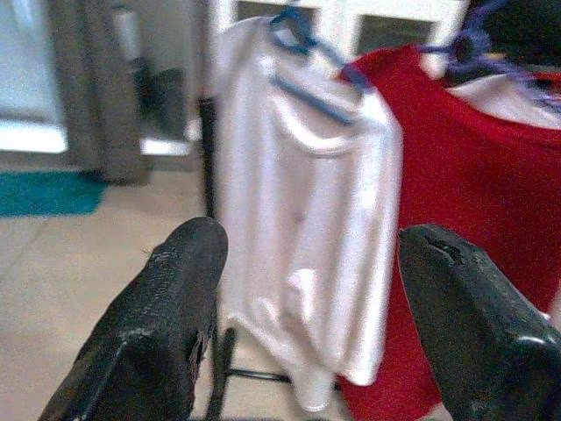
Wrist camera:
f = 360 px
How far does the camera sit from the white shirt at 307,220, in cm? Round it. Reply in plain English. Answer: The distance between the lens and the white shirt at 307,220 is 44 cm.
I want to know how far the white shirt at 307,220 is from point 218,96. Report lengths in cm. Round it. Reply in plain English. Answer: The real-world distance between the white shirt at 307,220 and point 218,96 is approximately 19 cm.
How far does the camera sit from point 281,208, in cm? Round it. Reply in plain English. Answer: Seen from the camera, point 281,208 lies at a depth of 48 cm.
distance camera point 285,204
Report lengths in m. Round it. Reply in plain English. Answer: The camera is separated from point 285,204 by 0.47 m.
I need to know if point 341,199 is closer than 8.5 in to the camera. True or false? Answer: False.
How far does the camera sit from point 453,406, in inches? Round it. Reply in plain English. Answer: Point 453,406 appears at a camera distance of 3 in.
